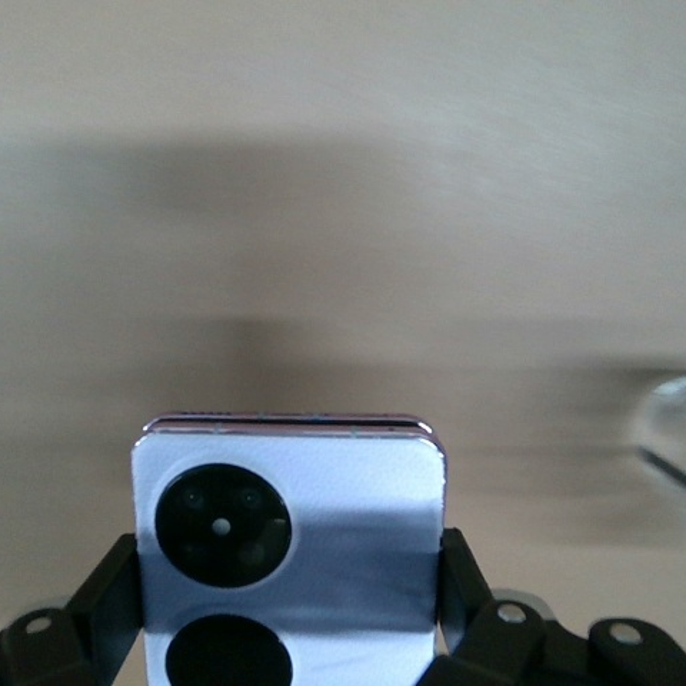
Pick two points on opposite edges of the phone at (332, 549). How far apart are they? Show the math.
Actual size ≈ 7.4 cm
Opposite edges: (139, 549), (439, 549)
Apparent size = 439 − 139 = 300 px
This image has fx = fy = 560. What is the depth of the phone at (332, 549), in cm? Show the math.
Depth = focal length × actual size ÷ apparent size = 560 × 7.4 ÷ 300 = 13.8 cm
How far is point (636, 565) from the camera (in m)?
0.29
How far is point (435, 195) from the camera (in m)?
0.24
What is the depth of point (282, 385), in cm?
26.7
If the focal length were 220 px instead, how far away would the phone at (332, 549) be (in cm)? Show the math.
Depth = focal length × actual size ÷ apparent size = 220 × 7.4 ÷ 300 = 5.4 cm
